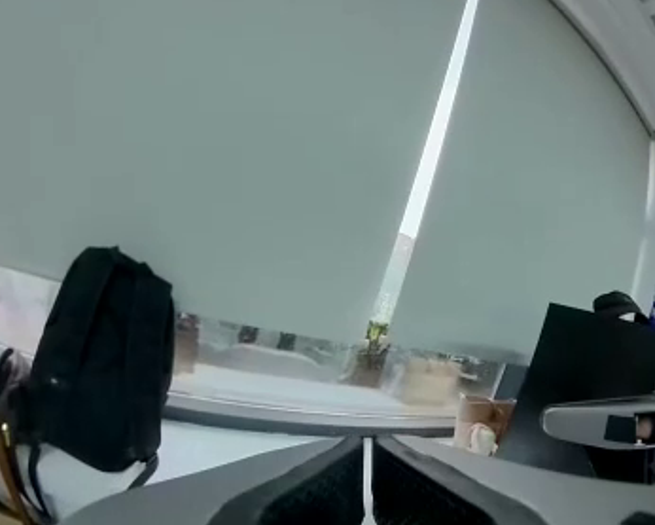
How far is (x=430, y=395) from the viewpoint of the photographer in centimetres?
122.0

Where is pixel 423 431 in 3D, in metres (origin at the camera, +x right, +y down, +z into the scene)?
(0.374, 0.680, 0.981)

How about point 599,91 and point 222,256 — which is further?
point 599,91

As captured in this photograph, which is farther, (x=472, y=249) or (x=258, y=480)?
(x=472, y=249)

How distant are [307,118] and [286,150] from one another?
0.103 metres

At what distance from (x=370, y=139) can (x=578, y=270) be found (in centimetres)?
114.7

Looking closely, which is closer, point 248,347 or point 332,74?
point 332,74

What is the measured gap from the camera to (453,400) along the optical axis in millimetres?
1224

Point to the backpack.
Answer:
(99, 361)

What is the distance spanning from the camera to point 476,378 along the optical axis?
1250 mm

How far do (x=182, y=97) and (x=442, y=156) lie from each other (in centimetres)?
72.3

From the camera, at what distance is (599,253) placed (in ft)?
3.556

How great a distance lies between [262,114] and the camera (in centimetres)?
68.4

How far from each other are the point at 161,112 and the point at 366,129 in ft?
1.703

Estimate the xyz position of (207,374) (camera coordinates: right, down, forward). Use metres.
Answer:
(-0.466, 0.413, 1.007)

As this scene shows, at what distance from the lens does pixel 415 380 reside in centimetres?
120.8

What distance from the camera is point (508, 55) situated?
84.5 centimetres

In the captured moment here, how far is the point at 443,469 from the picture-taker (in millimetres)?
67
